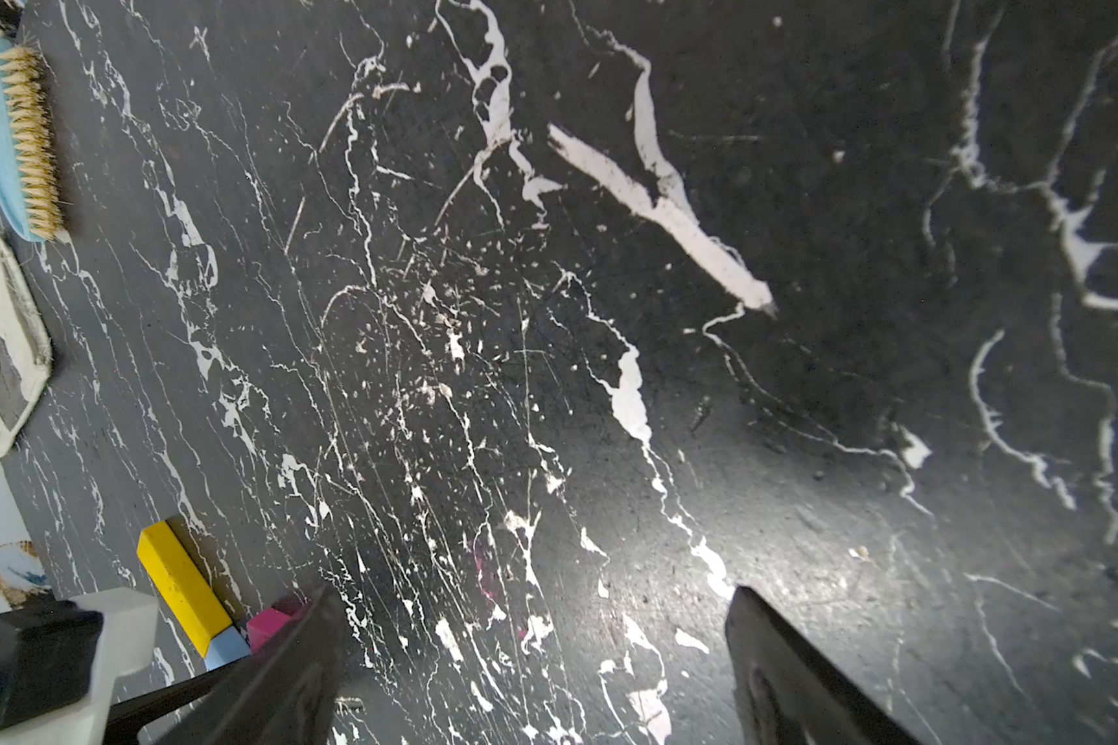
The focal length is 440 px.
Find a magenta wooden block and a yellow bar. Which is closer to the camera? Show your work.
Magenta wooden block: pixel (268, 617), depth ~ 25.4 cm
Yellow bar: pixel (195, 606), depth ~ 28.9 cm
Comparison: 25.4 < 28.9
Closer: magenta wooden block
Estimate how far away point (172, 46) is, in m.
0.212
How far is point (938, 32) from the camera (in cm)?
9.3
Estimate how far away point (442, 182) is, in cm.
15.7
